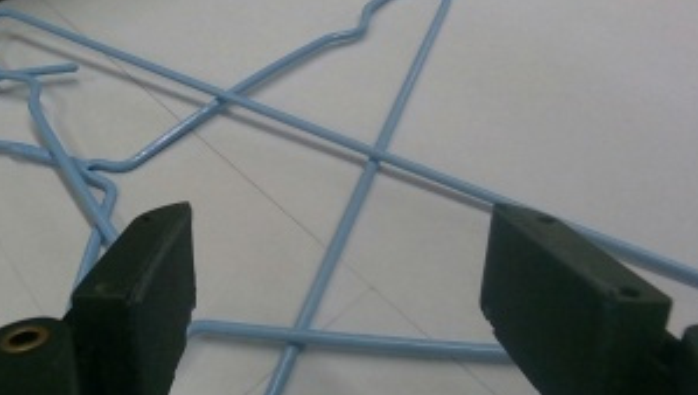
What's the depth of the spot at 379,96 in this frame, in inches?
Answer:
9.8 in.
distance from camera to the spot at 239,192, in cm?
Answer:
20.5 cm.
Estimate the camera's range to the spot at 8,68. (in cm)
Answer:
25.0 cm.
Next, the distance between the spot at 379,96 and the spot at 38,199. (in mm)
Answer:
159 mm.
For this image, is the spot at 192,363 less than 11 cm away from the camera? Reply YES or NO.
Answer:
NO.
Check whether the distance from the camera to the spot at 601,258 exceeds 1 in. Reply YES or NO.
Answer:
YES.
